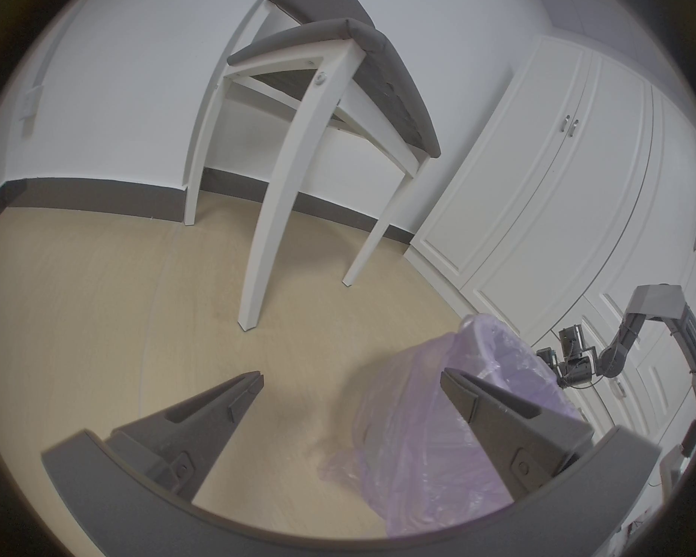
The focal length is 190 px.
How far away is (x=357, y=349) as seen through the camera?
406 mm

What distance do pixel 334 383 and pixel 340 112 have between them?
39.2 centimetres

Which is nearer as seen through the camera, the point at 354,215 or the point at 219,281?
the point at 219,281

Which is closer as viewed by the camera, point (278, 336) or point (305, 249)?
point (278, 336)

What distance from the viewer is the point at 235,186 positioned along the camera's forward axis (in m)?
0.662

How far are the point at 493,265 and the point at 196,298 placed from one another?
1.000 metres

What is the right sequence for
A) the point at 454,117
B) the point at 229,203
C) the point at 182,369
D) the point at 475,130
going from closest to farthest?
1. the point at 182,369
2. the point at 229,203
3. the point at 454,117
4. the point at 475,130

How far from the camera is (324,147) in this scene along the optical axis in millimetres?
719

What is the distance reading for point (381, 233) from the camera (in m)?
0.501

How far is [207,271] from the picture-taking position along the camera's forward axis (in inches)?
14.14

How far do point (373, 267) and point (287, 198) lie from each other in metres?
0.610

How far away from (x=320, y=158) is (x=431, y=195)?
792 millimetres

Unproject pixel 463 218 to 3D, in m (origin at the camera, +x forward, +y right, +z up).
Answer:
(0.832, 0.555, 0.289)

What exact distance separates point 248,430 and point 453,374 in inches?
10.34

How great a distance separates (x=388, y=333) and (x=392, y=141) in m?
0.435

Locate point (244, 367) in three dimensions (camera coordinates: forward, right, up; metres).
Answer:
(0.261, -0.160, -0.138)

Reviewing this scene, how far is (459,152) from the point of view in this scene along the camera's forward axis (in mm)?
1008

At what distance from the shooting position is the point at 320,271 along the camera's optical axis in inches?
22.65

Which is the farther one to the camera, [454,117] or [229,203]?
[454,117]

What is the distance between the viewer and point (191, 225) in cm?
43.4

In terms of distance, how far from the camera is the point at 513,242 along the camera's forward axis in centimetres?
65.1

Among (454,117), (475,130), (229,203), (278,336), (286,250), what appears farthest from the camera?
(475,130)

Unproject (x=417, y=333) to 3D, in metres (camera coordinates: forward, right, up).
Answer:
(0.565, 0.213, -0.169)
